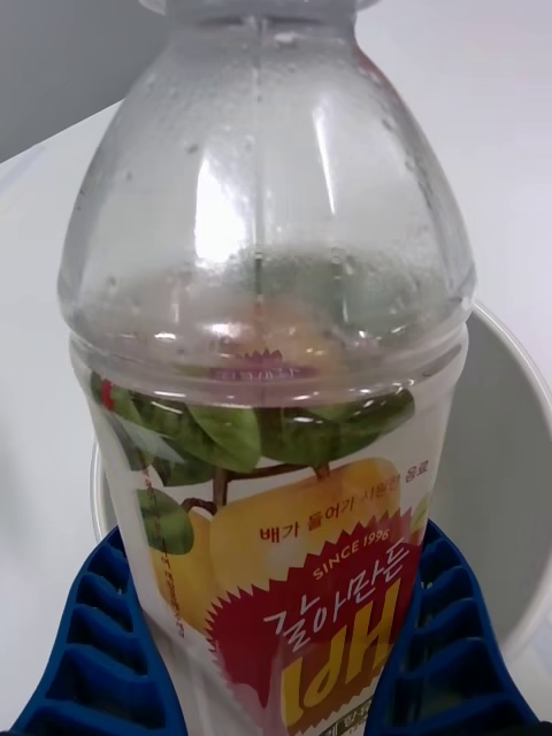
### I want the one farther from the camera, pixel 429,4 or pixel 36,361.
pixel 429,4

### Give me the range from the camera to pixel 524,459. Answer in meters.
0.206

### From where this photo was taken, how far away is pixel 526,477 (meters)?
0.204

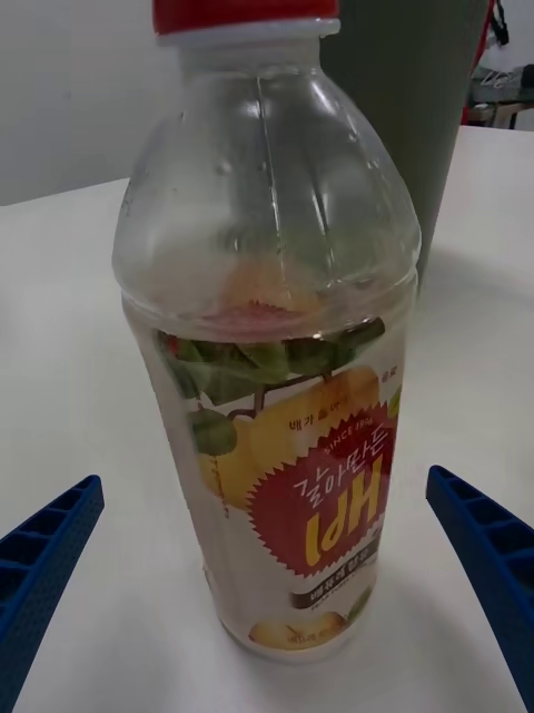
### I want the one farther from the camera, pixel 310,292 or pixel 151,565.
pixel 151,565

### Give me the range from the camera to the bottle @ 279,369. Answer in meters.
0.080

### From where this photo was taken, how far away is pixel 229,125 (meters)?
0.071

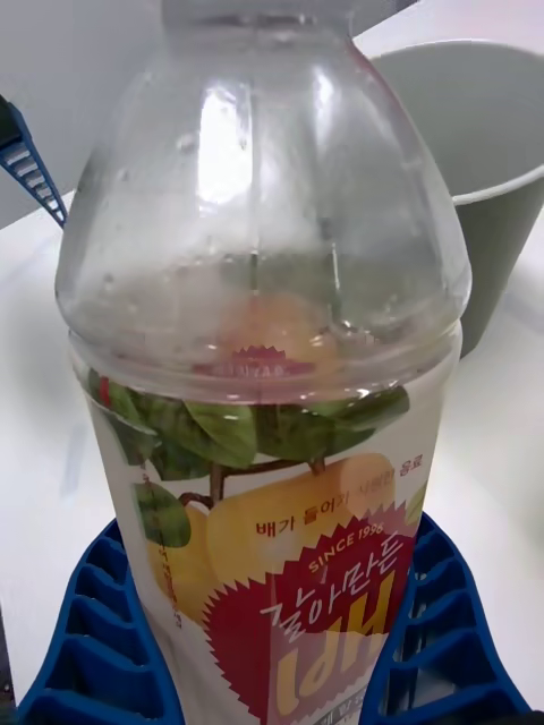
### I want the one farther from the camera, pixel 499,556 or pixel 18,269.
pixel 18,269

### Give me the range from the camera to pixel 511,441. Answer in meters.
0.396

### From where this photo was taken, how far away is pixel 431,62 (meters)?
0.358

